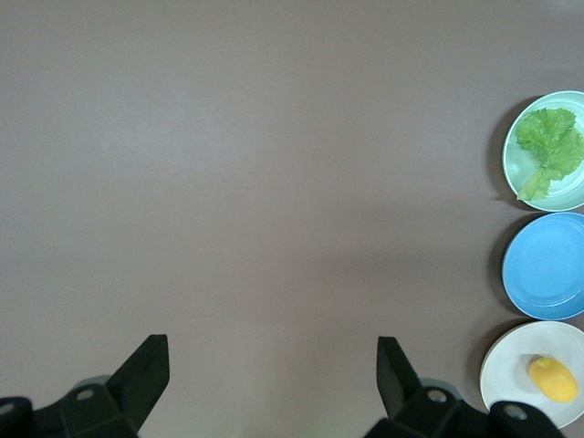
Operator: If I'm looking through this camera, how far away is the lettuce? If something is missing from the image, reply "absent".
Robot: I'd say 22.8 inches.
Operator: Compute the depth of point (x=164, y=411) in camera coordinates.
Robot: Close to 26.2 inches.
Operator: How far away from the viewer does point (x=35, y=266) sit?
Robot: 24.2 inches from the camera.
